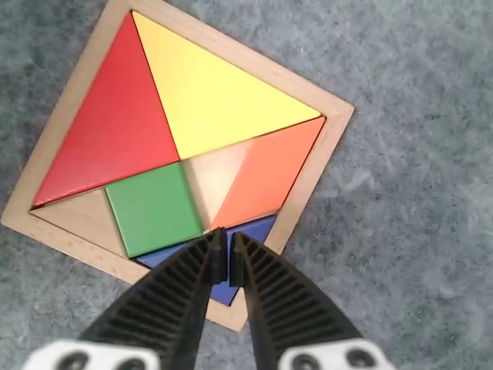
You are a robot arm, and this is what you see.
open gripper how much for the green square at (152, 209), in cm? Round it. My estimate is 4 cm.
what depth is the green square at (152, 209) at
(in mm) Roughly 167 mm from the viewpoint.
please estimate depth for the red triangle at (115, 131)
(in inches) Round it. Roughly 7 in.
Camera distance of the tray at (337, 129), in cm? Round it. 17 cm.
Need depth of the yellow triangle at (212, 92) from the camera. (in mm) That's 165 mm.
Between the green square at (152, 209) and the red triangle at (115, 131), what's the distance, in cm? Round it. Around 4 cm, point to point.
